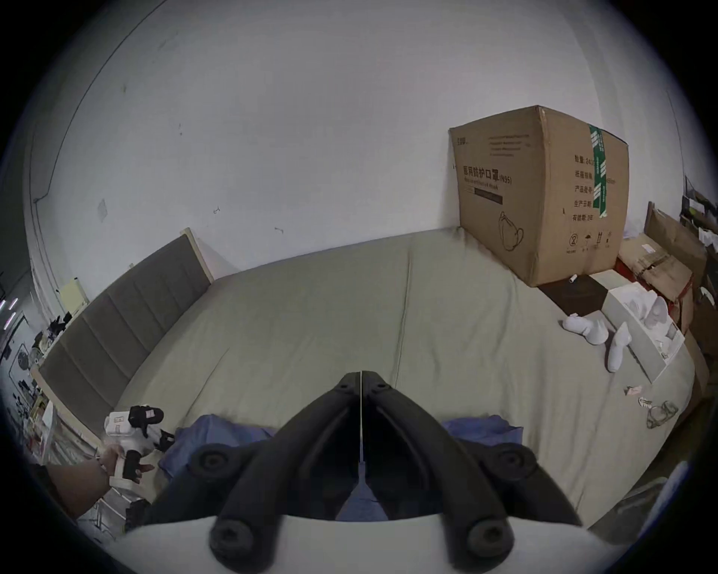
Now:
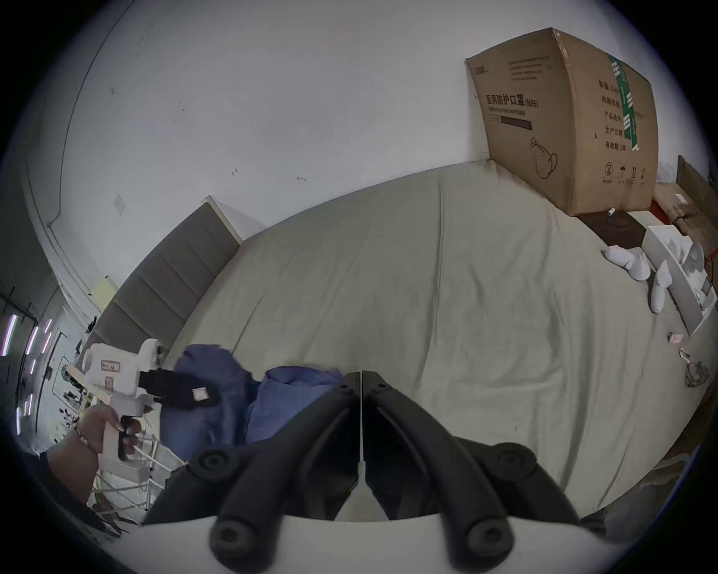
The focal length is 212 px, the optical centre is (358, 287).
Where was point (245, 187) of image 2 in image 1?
[224, 227]
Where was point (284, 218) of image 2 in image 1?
[257, 265]
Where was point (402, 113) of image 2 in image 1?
[383, 178]
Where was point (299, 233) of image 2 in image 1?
[270, 285]
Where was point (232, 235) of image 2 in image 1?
[204, 273]
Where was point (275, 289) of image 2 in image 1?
[242, 342]
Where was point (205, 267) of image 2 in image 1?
[174, 300]
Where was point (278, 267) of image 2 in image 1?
[247, 319]
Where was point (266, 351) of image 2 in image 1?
[230, 404]
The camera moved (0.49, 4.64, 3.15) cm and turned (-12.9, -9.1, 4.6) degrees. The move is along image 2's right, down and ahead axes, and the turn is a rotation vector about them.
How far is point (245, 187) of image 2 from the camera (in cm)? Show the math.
In image 1: (224, 227)
Lens distortion: too large to triangulate
Depth by eye ≈ 99.0 cm
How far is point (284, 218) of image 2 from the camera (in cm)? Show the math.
In image 1: (257, 265)
Lens distortion: too large to triangulate
Depth by eye ≈ 113.1 cm
